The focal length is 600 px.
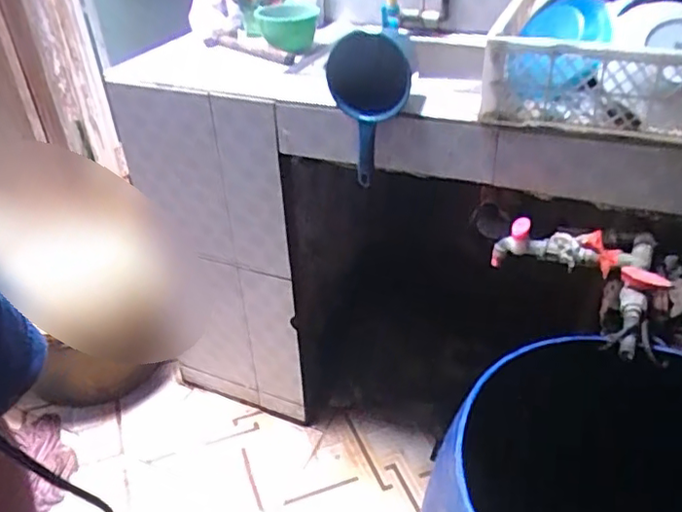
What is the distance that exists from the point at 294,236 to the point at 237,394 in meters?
0.498

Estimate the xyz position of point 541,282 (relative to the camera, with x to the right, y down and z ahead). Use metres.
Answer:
(0.454, 0.061, 1.368)

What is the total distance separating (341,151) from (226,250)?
1.424ft

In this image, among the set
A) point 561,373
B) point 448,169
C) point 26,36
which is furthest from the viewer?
point 26,36

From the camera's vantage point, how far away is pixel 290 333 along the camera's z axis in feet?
4.595

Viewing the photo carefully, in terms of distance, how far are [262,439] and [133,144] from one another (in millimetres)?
804

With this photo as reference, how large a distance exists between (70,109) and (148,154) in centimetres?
87.8

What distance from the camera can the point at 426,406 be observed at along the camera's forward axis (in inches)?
74.34

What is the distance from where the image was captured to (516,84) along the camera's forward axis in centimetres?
89.5

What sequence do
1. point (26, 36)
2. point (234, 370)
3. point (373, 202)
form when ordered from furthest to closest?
point (26, 36) > point (234, 370) > point (373, 202)

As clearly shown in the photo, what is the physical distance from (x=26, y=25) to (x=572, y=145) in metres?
1.636

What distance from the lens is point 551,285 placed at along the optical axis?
54.02 inches

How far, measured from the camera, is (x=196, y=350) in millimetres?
1635

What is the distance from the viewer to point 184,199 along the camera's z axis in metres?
1.297

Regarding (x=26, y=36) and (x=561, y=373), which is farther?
(x=26, y=36)

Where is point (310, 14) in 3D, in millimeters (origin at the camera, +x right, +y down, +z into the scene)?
(-61, -485, 1210)

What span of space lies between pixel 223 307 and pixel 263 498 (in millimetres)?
471

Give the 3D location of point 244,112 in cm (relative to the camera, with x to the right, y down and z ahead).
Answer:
(-17.4, -25.8, 108.8)

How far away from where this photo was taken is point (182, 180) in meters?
1.252

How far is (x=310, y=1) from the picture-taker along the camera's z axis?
127.2cm

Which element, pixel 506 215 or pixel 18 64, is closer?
pixel 506 215

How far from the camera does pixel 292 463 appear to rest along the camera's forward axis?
1.524 m
